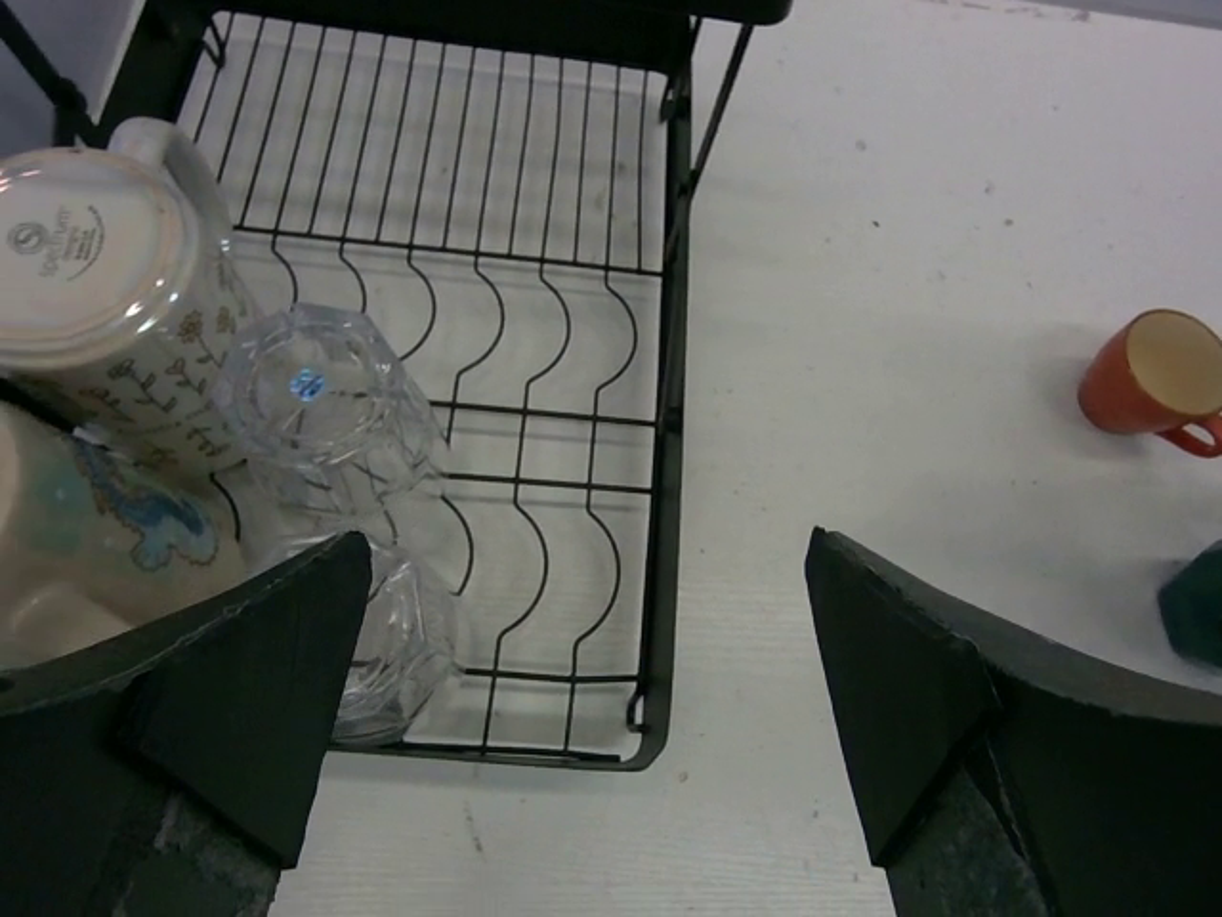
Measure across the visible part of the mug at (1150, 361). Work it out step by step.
Real span: about 6.5 cm
Edge pixels: (1150, 312), (1150, 432)
Span in pixels = 432 - 312 = 120 px
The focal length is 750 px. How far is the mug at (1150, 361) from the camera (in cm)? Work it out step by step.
Depth = focal length * real span / span in pixels = 750 * 6.5 / 120 = 40.6 cm
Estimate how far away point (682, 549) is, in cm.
37.4
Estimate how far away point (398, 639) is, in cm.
24.7
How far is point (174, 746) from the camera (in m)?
0.083
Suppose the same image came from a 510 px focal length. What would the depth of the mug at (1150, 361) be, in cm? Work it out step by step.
Depth = focal length * real span / span in pixels = 510 * 6.5 / 120 = 27.6 cm
